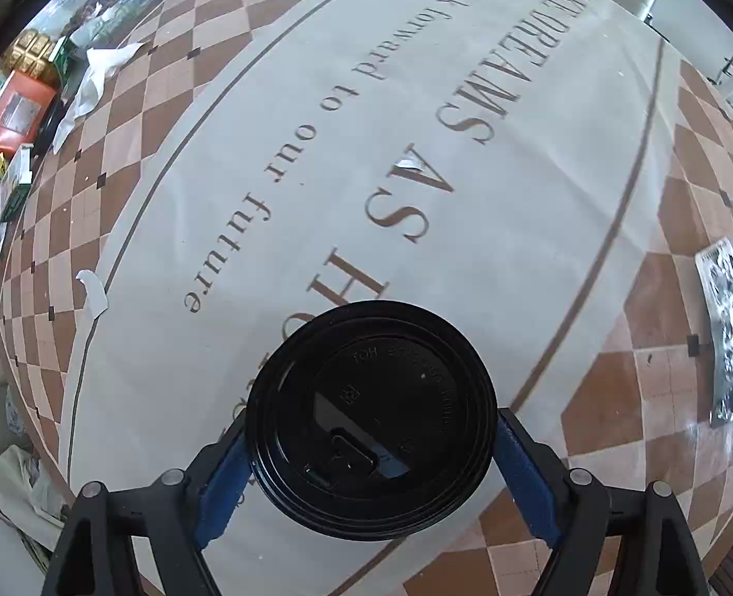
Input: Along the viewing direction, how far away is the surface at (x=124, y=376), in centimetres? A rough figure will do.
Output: I'd say 13 cm.
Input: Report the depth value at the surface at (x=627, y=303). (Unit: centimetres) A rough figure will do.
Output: That's 10 cm.
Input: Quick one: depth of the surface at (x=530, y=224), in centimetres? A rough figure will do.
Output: Roughly 10 cm.
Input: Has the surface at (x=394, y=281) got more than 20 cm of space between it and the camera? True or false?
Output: false
